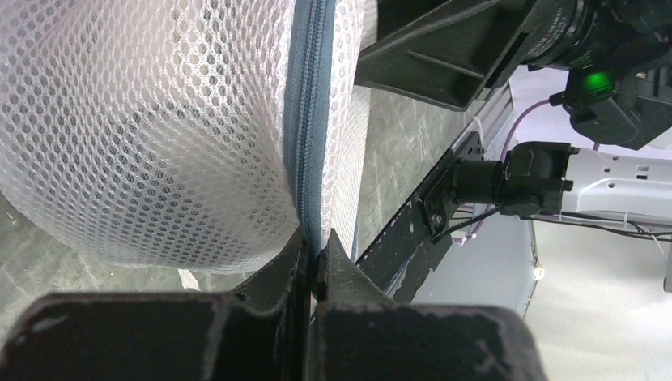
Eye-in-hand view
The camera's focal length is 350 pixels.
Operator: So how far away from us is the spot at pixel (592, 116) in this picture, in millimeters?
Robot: 259 mm
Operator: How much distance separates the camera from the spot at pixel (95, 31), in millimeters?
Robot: 105 mm
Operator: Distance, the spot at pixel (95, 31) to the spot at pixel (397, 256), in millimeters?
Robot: 378 mm
